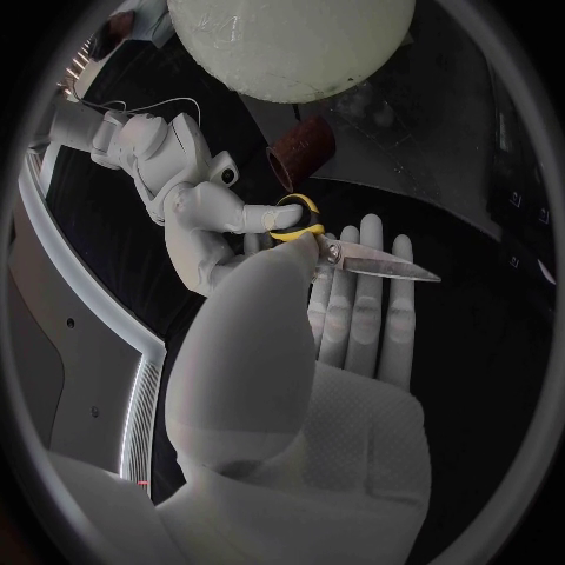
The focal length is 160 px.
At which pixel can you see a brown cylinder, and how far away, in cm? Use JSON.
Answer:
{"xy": [300, 152], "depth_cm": 23.1}

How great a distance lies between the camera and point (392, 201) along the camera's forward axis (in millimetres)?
196

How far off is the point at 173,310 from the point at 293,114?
1508 mm

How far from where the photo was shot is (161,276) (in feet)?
3.57

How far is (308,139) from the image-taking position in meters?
0.23

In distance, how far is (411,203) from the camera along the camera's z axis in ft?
0.54

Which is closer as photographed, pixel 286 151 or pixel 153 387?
pixel 286 151

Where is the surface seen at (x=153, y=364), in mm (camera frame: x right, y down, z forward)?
(-1201, 601, 1093)

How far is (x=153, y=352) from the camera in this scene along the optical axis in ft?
3.80

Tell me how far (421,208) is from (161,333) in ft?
6.30

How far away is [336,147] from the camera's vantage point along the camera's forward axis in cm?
24.9

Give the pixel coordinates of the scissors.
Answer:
[377, 263]

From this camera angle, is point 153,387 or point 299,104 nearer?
point 299,104

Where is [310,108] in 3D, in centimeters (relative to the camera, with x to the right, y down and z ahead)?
(4.9, -26.3, 23.0)

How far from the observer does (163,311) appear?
1225 mm

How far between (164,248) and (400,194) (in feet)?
4.49

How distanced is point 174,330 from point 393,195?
5.645 ft

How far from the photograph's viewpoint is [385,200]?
0.688 feet
